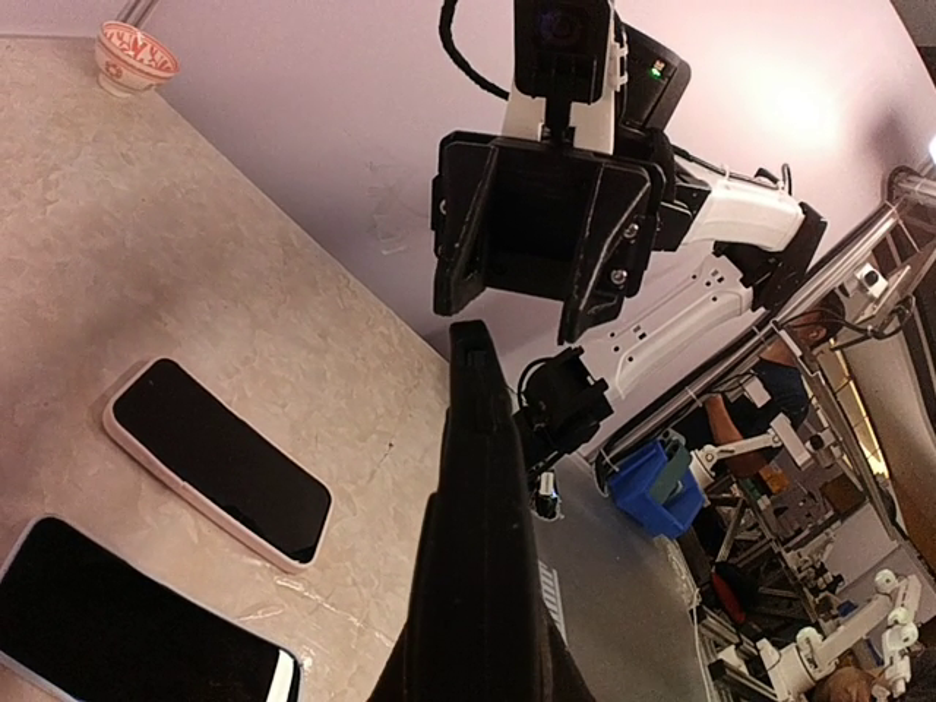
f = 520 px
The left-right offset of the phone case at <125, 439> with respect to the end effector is 18 centimeters to the left.
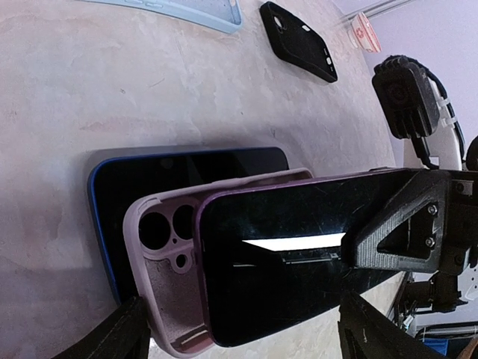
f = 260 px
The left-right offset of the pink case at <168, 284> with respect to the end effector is 3 centimeters to the left.
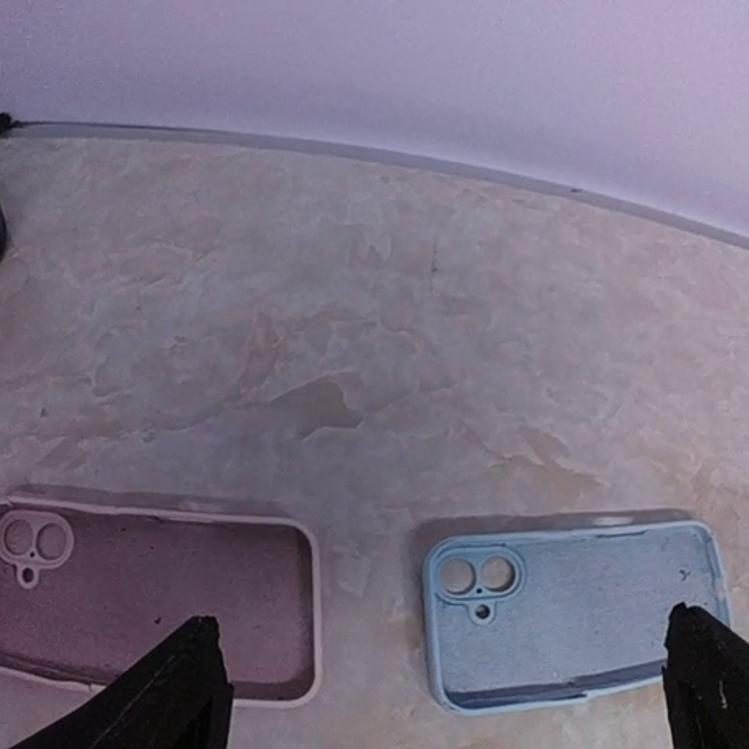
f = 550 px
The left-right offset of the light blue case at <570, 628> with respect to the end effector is 6 centimeters to the right.
